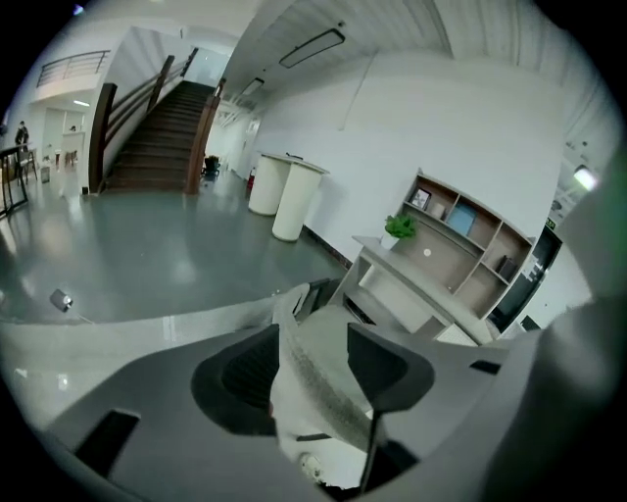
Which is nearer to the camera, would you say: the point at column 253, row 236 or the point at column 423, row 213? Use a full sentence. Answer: When the point at column 253, row 236 and the point at column 423, row 213 are compared by distance to the camera, the closer is the point at column 423, row 213.
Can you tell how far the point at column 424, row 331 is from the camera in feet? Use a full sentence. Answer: Relative to the camera, the point at column 424, row 331 sits at a depth of 2.5ft.
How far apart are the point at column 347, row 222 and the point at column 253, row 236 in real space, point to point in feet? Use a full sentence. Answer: The 3D distance between the point at column 347, row 222 and the point at column 253, row 236 comes to 3.0ft.
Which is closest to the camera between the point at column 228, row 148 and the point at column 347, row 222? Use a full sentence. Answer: Out of the point at column 228, row 148 and the point at column 347, row 222, closest to the camera is the point at column 347, row 222.
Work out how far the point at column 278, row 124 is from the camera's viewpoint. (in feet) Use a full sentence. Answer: The range from the camera to the point at column 278, row 124 is 7.6ft.
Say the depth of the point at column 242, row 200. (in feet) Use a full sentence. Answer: The camera's distance to the point at column 242, row 200 comes out to 6.8ft.
